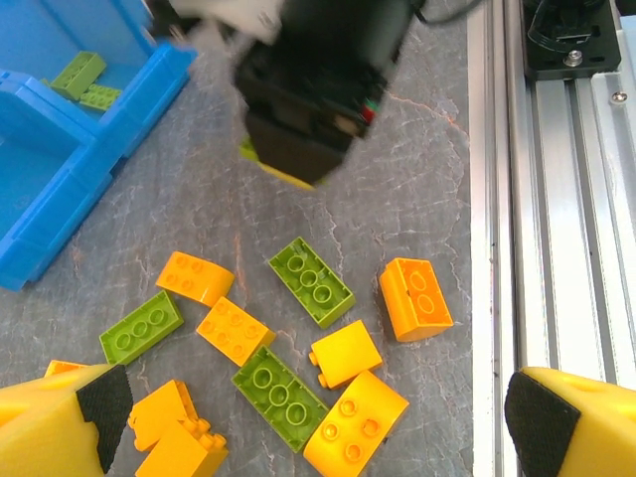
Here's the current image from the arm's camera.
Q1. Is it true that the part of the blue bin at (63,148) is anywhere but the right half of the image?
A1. yes

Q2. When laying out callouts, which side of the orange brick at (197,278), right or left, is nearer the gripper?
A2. right

